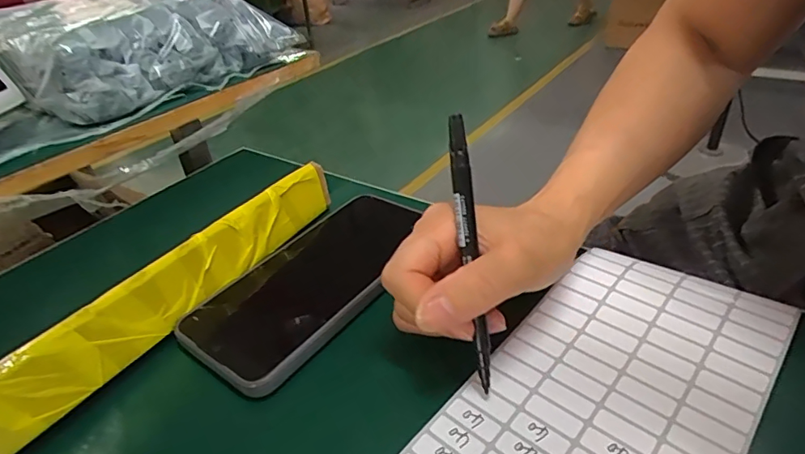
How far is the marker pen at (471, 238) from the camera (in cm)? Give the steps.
Edge pixels: (454, 113), (484, 393)
Actual size parallel to the image plane: about 13.2 cm
Size in pixels = sqrt((484 - 454)^2 + (393 - 113)^2) = 282 px
Focal length: about 500 px
Distance from the camera = focal length * actual size / size in pixels = 500 * 13.2 / 282 = 23.4 cm
